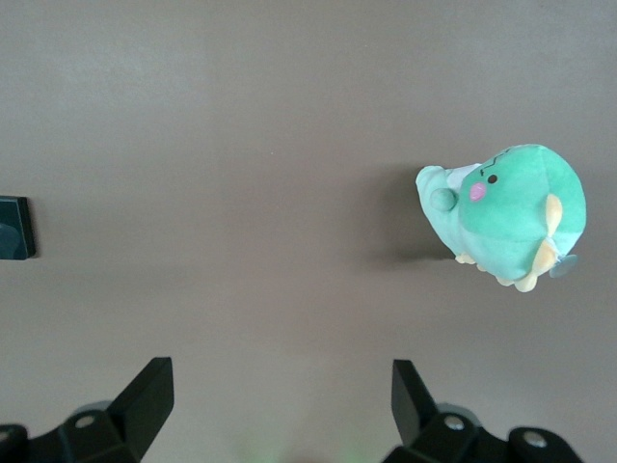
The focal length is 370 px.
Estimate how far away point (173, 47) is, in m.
0.431
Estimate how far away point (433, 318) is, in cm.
53.7
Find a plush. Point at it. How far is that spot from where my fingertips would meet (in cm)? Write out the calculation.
Where the fingertips would meet: pixel (286, 368), depth ≈ 16.4 cm
Plush: pixel (508, 214), depth ≈ 31.7 cm
Forward = object depth − fingertip depth = 31.7 − 16.4 = 15.3 cm
Right of the fingertips ≈ 18.0 cm
Down from the fingertips ≈ -7.5 cm
Total distance = √(forward² + right² + down²) = √(15.3² + 18.0² + (-7.5)²) = 24.8 cm
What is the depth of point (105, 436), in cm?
10.2
